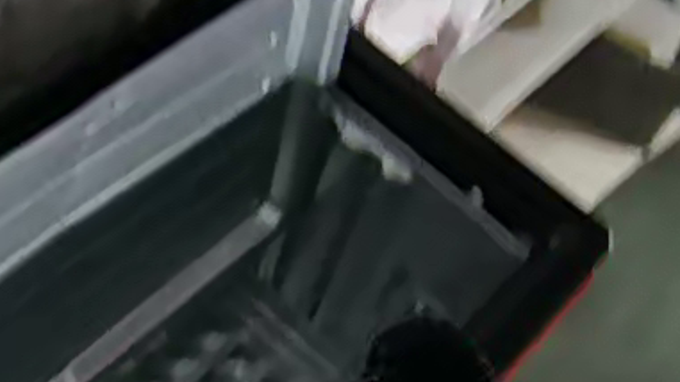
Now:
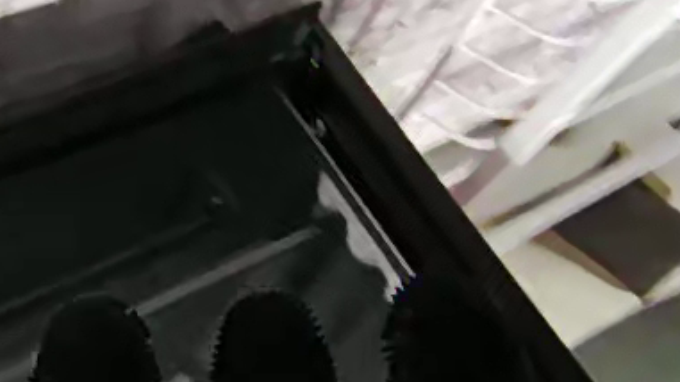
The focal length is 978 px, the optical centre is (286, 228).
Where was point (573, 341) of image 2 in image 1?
[586, 202]
